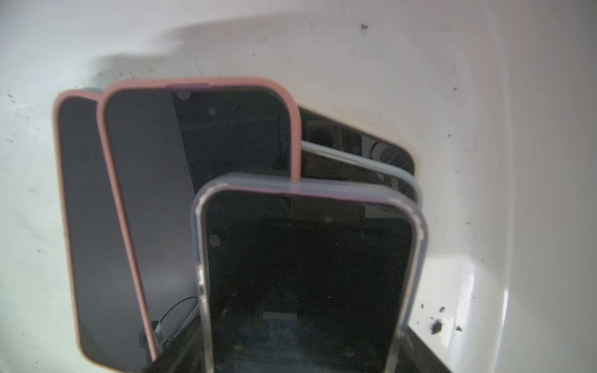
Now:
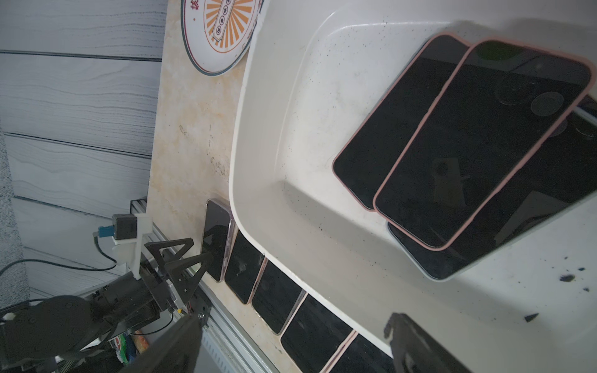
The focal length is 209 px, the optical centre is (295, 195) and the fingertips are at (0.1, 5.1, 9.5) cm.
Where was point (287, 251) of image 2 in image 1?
out of view
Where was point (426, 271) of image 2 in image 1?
out of view
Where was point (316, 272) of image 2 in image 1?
out of view
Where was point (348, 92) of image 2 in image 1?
[43, 220]
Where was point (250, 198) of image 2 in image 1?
out of view
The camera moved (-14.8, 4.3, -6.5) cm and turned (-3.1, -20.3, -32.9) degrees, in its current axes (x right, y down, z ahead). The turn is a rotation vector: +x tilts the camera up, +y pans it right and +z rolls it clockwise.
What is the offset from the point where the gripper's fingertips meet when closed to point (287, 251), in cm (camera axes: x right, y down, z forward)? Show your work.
Same point in image 1: out of view, so can't triangulate
Depth by eye ≈ 24.0 cm
Right of the camera ≈ -0.9 cm
Down from the camera ≈ 5.9 cm
Offset = (right, down, depth) − fingertips = (-0.9, 5.9, 24.0) − (0.1, 5.1, 9.5) = (-1.0, 0.8, 14.5) cm
Is that point where the fingertips would close? no
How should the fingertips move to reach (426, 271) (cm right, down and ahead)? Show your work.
Same point in image 1: out of view, so can't triangulate
Depth by eye ≈ 20.0 cm
Right of the camera ≈ 12.5 cm
Down from the camera ≈ 6.7 cm
Offset = (right, down, depth) − fingertips = (12.5, 6.7, 20.0) − (0.1, 5.1, 9.5) = (12.4, 1.6, 10.5) cm
Is that point where the fingertips would close? no
